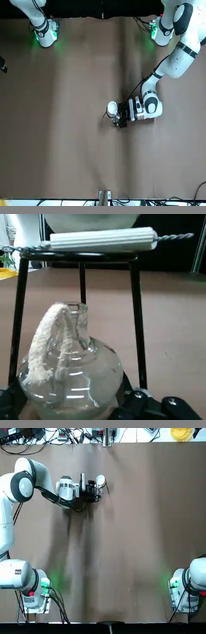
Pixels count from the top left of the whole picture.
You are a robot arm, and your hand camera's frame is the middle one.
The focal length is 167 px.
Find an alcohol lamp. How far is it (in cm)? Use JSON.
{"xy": [74, 382], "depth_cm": 10.4}
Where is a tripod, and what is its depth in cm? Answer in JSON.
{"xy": [138, 325], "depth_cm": 10.8}
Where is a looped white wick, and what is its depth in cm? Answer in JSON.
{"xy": [41, 347], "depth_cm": 10.5}
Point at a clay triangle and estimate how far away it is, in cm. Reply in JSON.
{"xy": [104, 239], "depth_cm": 9.0}
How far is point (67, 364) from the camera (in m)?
0.107
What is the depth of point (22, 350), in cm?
22.6
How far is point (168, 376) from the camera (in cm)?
18.5
